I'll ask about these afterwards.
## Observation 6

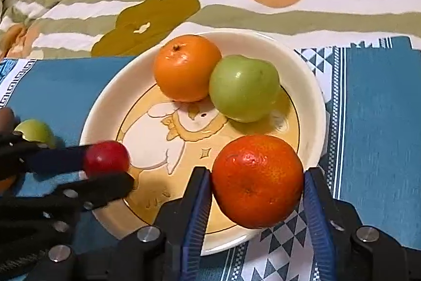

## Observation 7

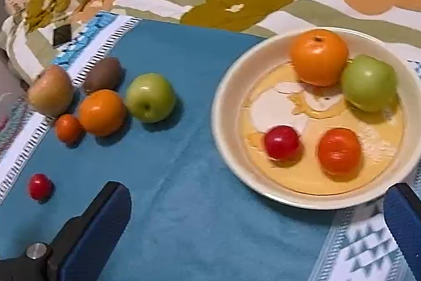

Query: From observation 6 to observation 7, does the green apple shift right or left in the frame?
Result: left
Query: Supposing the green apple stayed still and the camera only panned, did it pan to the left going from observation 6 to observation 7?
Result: no
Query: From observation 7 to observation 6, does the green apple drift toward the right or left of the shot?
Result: right
